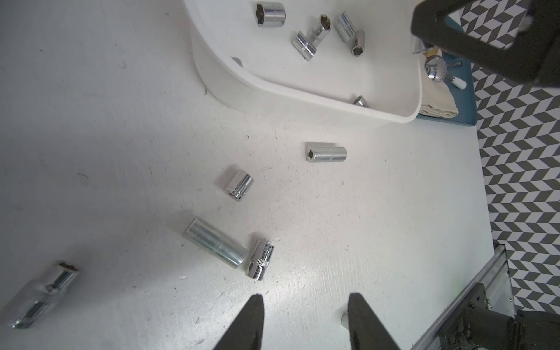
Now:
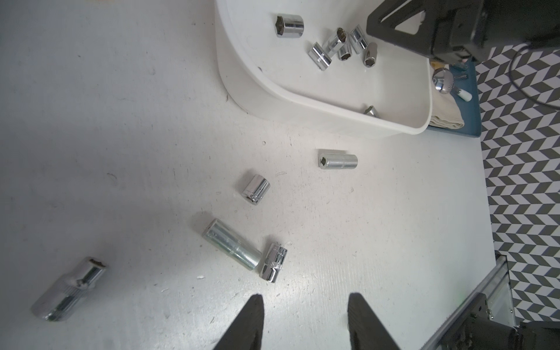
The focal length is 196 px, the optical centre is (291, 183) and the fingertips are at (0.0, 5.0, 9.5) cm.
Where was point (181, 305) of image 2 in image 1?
[163, 307]
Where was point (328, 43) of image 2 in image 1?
[312, 32]
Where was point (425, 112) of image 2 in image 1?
[415, 100]
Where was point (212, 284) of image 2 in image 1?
[196, 284]
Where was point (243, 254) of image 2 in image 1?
[226, 252]
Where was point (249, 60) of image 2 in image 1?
[223, 54]
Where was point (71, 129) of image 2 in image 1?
[34, 127]
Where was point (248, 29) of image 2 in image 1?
[226, 19]
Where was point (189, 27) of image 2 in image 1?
[161, 18]
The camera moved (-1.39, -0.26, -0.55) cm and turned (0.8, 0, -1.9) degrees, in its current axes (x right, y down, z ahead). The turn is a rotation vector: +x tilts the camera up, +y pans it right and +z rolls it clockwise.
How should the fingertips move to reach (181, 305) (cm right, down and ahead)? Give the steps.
Match in image 1: (163, 307)
Lens distortion: small
With the camera's turn undone = (163, 307) rotated by (-0.8, 0, 1.9) degrees = (158, 306)
Parallax in x = 158 - 181 = -23 px
Pixels from centre = 158 - 291 = -133 px
Depth = (focal length * move right - pixels from centre * move ahead) / parallax = (196 * (-1.39) - (-133) * (-0.55)) / (-23) = (-272.44 - 73.15) / (-23) = -345.59 / (-23) = 15.0 cm
Right of the camera: about -8.5 cm
Down from the camera: about 8.8 cm
Offset = (right, down, depth) - fingertips = (-8.5, 8.8, 15.0) - (0.0, 5.0, 9.5) = (-8.5, 3.8, 5.5) cm
If I closed now, would that point be between the fingertips? no
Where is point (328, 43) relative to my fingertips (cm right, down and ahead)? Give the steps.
Match in image 1: (312, 32)
Lens distortion: small
With the camera's turn undone = (312, 32) rotated by (-0.8, 0, 1.9) degrees = (317, 37)
Parallax in x = 317 - 328 = -11 px
Pixels from centre = 317 - 291 = 26 px
Depth = (focal length * move right - pixels from centre * move ahead) / parallax = (196 * (-1.39) - 26 * (-0.55)) / (-11) = (-272.44 - (-14.3)) / (-11) = -258.14 / (-11) = 23.5 cm
Right of the camera: about 4.4 cm
Down from the camera: about -15.7 cm
Offset = (right, down, depth) - fingertips = (4.4, -15.7, 23.5) - (0.0, 5.0, 9.5) = (4.4, -20.7, 14.0) cm
If I closed now, would that point be between the fingertips? no
